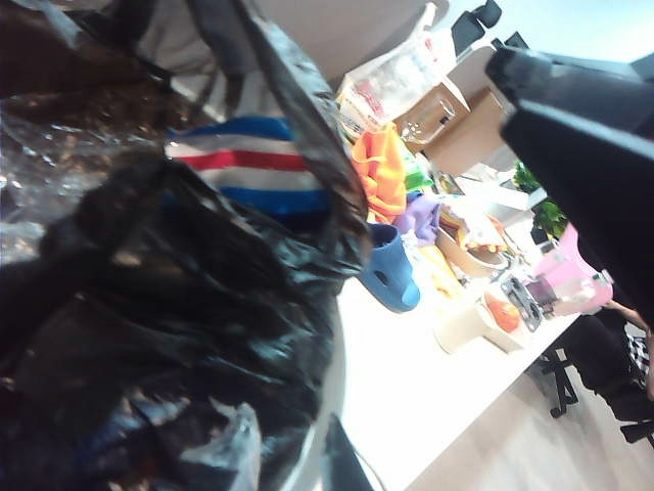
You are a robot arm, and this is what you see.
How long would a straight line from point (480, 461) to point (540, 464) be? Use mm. Around 680 millimeters.
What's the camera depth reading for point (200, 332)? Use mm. 160 millimeters or so.
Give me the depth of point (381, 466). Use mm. It's about 603 millimeters away.
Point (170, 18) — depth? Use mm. Around 207 millimeters.
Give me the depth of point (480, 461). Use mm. 2265 millimeters or so.
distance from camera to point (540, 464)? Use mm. Roughly 2697 millimeters.
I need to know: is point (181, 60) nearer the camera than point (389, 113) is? yes
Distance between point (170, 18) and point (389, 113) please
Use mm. That's roughly 783 millimeters.
